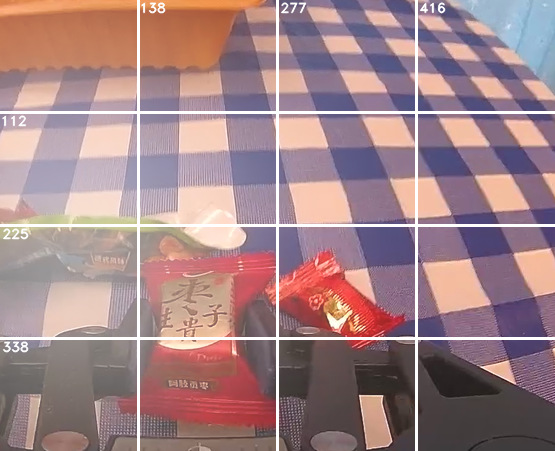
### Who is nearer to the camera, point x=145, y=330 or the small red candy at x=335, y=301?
point x=145, y=330

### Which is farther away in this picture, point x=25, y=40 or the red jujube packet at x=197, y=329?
point x=25, y=40

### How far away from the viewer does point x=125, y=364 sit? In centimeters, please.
9 centimeters

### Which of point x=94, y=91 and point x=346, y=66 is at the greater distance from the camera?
point x=346, y=66

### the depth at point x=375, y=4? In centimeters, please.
41 centimeters

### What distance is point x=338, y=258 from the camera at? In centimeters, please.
21 centimeters

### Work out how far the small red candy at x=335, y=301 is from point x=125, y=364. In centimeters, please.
10 centimeters

